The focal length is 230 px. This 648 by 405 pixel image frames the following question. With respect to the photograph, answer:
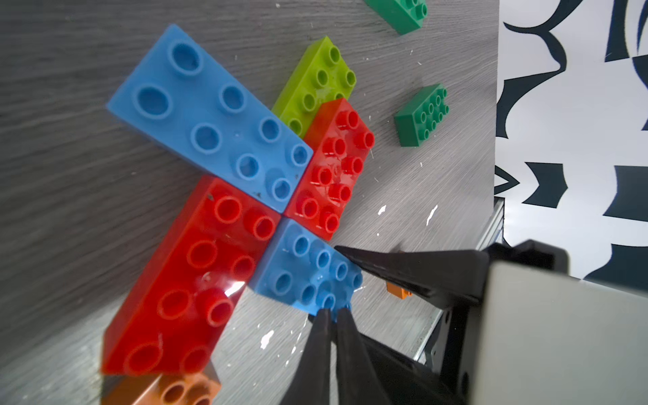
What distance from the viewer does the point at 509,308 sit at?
8.2 centimetres

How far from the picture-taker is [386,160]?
216 millimetres

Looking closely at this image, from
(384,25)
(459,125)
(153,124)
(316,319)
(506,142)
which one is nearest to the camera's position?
(153,124)

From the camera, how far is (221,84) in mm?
73

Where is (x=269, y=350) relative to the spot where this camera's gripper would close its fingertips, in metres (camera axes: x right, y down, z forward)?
(-0.041, 0.047, 0.055)

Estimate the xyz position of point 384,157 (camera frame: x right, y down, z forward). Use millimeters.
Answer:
(51, -33, 212)

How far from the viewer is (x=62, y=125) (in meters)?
0.080

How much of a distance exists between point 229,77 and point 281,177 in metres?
0.036

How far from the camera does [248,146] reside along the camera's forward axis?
0.079 meters

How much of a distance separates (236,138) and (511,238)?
2.422 feet

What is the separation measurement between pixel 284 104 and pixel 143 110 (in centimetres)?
6.3

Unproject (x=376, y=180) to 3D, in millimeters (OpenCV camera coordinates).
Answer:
(43, -12, 208)

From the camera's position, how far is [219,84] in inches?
2.87

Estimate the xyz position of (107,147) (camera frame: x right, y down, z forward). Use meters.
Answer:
(-0.087, -0.017, 0.088)

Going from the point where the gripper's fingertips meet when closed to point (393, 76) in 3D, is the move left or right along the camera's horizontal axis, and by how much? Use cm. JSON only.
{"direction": "right", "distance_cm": 5.7}

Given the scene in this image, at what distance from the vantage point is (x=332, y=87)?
12.6 cm

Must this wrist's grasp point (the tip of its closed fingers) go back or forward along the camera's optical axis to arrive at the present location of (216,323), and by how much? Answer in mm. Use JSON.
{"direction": "back", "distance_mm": 21}

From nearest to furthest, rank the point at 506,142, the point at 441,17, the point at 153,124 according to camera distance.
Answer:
the point at 153,124, the point at 441,17, the point at 506,142

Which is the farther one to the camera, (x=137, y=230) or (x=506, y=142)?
(x=506, y=142)

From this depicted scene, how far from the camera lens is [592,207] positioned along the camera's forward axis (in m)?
0.455

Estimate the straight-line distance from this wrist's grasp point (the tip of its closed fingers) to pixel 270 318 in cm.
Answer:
7.1

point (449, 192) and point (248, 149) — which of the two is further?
point (449, 192)

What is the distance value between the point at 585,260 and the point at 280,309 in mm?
696

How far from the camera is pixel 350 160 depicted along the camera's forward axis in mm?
114

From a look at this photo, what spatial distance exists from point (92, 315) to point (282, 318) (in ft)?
0.315

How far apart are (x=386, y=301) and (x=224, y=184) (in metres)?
0.229

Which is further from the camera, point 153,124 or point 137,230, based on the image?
point 137,230
